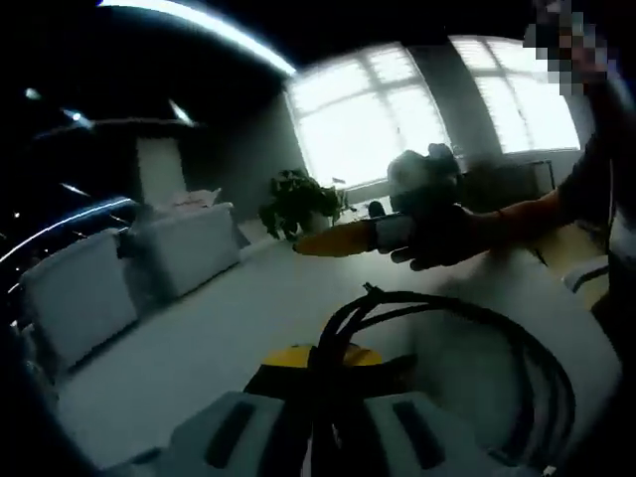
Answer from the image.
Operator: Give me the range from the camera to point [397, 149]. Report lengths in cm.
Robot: About 217.5 centimetres.
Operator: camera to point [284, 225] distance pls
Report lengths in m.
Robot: Roughly 0.935 metres.
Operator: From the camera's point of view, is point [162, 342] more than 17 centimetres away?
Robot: Yep
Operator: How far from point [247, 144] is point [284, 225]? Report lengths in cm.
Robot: Estimated: 242.5 centimetres.
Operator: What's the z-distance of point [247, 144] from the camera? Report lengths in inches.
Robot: 106.2 inches.
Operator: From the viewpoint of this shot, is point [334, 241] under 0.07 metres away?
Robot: Nope
